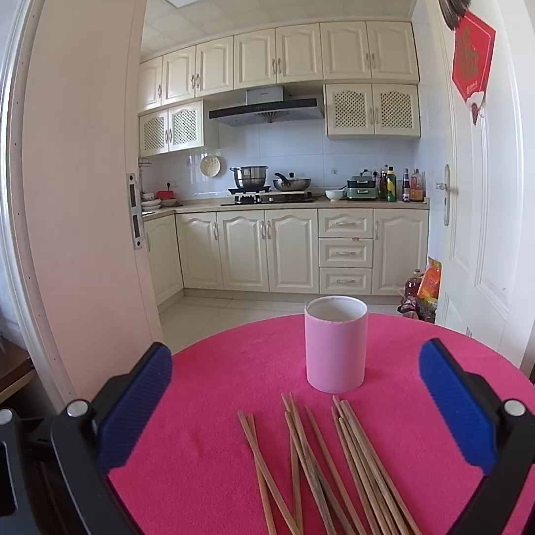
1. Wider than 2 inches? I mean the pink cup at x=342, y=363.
Yes
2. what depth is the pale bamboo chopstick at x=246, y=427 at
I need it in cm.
29.8 centimeters
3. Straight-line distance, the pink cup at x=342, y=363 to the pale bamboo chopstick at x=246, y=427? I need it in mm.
138 millimeters
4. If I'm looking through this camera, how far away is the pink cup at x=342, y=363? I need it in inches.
13.9 inches
